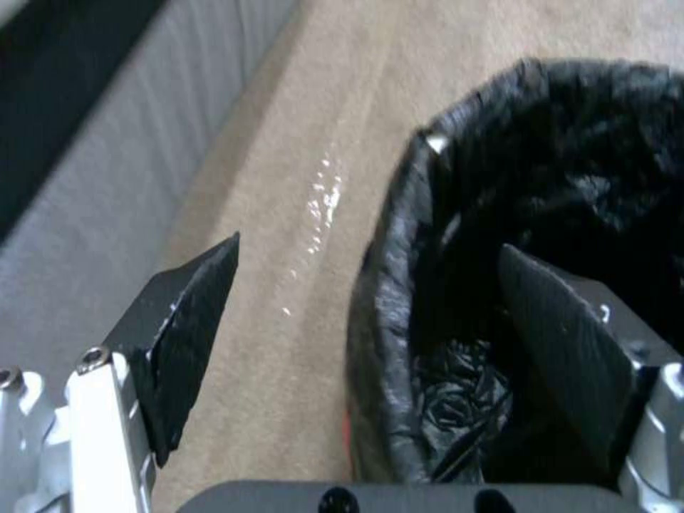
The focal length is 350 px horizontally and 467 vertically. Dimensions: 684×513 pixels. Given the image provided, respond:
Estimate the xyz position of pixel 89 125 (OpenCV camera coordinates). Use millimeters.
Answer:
(-210, -81, 287)

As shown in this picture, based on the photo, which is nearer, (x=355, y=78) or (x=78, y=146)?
(x=78, y=146)

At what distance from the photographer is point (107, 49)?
0.288 metres

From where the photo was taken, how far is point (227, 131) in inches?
20.93

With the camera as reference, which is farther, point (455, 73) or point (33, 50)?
point (455, 73)

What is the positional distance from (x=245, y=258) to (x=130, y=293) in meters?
0.135

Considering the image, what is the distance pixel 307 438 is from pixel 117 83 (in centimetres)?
31.8

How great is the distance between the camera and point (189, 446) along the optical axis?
37.5 centimetres

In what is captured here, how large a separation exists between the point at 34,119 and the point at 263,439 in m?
0.289

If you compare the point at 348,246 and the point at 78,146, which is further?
the point at 348,246

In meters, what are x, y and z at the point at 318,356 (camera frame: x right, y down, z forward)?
(-0.028, 0.090, 0.413)

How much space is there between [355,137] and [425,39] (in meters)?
0.221

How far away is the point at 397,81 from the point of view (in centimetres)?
58.5

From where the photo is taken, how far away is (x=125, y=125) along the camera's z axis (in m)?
0.329

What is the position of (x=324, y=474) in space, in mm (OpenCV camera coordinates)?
(-18, 173, 365)

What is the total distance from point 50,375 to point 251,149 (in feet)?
1.055

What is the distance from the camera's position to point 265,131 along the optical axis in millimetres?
538

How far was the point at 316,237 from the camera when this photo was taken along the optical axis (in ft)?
1.549

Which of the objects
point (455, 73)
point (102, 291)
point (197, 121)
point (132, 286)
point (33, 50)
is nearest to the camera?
point (33, 50)

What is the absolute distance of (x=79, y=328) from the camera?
0.316 meters

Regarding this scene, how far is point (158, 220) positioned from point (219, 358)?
146 millimetres

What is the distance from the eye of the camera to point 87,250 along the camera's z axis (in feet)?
1.024

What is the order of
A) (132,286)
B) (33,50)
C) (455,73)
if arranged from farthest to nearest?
(455,73), (132,286), (33,50)
